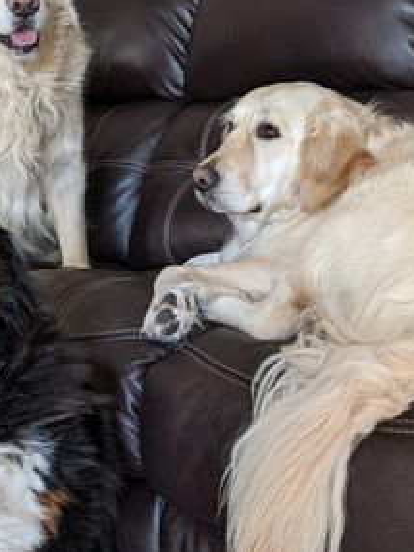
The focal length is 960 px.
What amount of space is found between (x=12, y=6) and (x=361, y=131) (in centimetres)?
98

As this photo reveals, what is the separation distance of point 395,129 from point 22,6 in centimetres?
101

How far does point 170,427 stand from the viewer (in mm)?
1450

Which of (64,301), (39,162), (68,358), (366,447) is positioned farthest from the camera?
(39,162)

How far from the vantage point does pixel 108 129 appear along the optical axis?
282cm

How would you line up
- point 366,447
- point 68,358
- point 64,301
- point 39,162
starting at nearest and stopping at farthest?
point 366,447 → point 68,358 → point 64,301 → point 39,162

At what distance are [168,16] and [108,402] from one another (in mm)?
1533

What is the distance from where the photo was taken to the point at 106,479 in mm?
1440

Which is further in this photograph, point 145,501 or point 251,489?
point 145,501

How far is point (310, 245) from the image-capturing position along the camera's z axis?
68.9 inches

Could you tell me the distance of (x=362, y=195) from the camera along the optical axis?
1.77m

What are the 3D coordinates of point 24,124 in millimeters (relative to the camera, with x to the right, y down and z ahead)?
(-462, -380, 2460)

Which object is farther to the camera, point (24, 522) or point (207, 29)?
point (207, 29)

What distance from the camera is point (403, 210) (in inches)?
63.6

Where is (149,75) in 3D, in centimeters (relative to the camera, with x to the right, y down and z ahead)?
(-16, -55, 276)

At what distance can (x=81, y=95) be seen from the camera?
2654mm

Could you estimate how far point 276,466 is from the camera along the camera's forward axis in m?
1.20

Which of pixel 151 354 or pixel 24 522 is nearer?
pixel 24 522

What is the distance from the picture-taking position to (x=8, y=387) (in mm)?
1345

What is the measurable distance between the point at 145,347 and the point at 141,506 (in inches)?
11.0

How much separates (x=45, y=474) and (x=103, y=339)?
0.34 metres

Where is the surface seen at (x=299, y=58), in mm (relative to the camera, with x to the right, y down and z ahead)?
(214, -506, 2363)

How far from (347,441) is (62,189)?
1.51 metres
